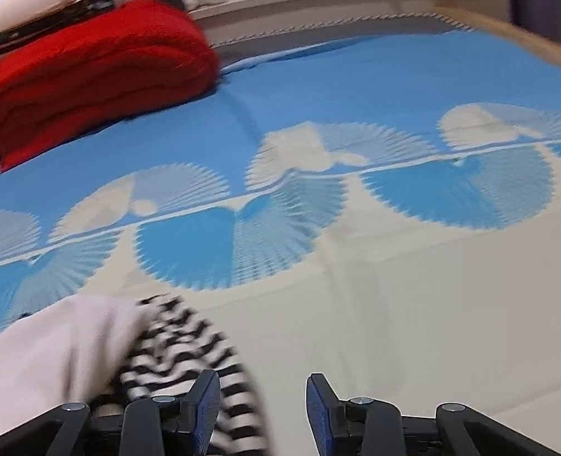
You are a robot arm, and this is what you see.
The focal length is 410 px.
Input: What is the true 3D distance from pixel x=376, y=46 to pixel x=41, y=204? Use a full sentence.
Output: The actual distance between pixel x=376, y=46 and pixel x=41, y=204 is close to 861 mm.
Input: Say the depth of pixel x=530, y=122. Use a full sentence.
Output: In camera coordinates, pixel x=530, y=122 has a depth of 581 mm.
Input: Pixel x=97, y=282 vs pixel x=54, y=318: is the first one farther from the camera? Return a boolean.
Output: True
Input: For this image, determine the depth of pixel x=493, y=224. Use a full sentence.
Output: Pixel x=493, y=224 appears at a camera distance of 394 mm.
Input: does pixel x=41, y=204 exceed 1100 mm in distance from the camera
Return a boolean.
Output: False
